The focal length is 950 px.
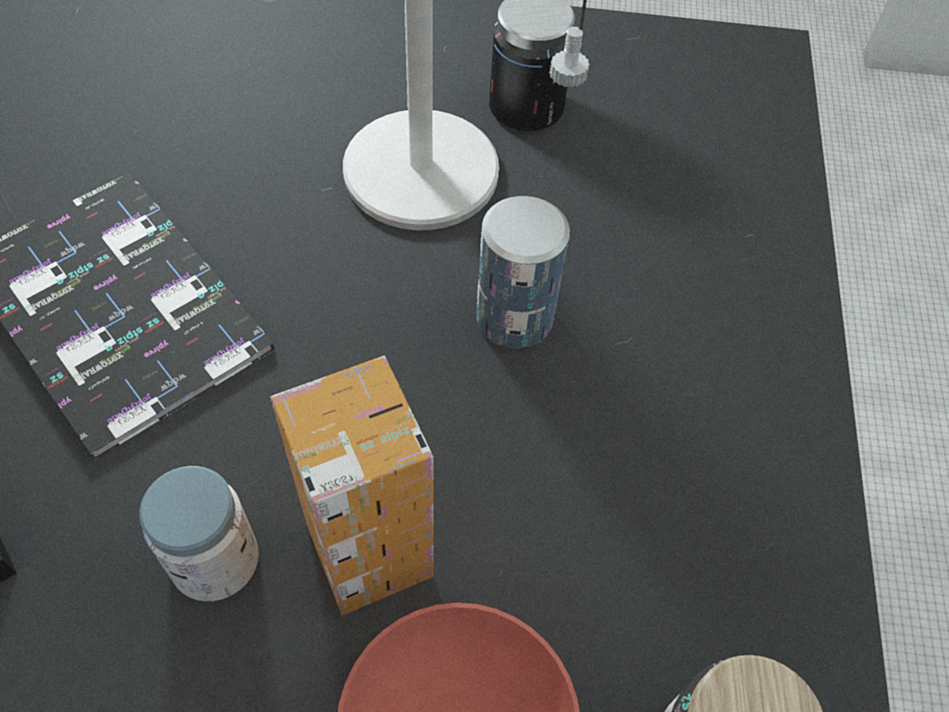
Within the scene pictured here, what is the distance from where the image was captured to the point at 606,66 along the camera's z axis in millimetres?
989

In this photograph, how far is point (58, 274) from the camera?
805 mm

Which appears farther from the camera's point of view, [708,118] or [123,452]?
[708,118]

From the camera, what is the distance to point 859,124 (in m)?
2.298

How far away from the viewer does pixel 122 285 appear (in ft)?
2.628

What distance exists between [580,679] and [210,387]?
0.365 metres

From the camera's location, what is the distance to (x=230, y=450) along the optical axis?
0.735m

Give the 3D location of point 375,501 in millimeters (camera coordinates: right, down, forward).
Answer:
(-56, 83, 537)

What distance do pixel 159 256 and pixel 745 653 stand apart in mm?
570

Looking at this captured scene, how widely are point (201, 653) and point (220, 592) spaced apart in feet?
0.140

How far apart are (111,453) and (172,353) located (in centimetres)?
9.3

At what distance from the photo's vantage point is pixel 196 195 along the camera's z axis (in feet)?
2.866

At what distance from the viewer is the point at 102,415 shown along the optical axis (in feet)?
2.409

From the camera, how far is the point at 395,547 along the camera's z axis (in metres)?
0.607

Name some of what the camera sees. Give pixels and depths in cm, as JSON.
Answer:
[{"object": "jar", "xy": [528, 62], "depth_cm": 85.6}, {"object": "box", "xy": [361, 481], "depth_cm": 51.2}]

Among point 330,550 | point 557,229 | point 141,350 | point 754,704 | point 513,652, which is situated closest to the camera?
point 754,704

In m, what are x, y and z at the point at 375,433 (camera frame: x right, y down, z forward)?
(-0.055, 0.043, 0.528)

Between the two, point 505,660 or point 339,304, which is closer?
point 505,660
